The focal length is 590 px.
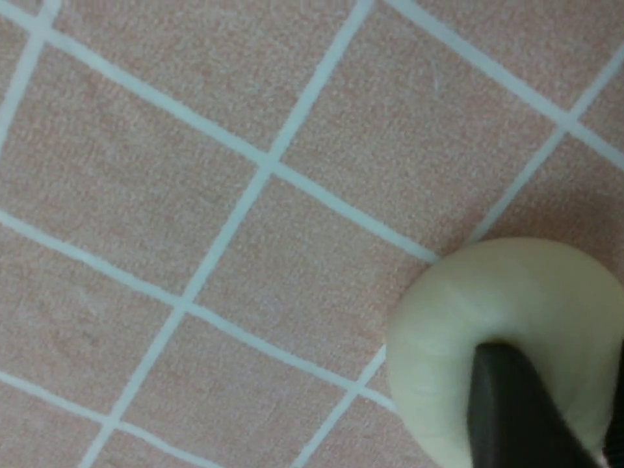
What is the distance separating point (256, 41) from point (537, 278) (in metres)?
0.070

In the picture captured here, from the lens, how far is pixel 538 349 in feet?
0.346

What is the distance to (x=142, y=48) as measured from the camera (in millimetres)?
115

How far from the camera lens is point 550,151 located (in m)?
0.123

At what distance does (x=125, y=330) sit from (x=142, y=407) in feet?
0.074

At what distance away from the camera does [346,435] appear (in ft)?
0.500

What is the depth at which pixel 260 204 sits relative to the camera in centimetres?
12.7

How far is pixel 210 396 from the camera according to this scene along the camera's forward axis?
14.7cm

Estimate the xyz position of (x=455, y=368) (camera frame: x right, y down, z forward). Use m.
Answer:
(0.028, 0.026, 0.113)

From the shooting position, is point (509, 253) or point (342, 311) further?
point (342, 311)

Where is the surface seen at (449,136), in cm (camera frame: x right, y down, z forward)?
(2.9, -2.0, 12.2)

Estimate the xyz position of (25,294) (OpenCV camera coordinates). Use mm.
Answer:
(-65, 14, 136)

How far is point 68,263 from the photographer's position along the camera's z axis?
0.435 ft

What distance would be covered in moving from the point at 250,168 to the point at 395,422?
0.076 m

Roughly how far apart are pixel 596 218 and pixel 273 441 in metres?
0.096

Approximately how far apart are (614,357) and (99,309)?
109mm

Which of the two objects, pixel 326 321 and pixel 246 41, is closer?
pixel 246 41

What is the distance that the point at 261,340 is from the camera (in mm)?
141

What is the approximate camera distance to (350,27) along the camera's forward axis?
0.372 feet

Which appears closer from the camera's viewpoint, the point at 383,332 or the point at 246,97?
the point at 246,97

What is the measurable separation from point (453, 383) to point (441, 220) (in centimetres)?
3.6
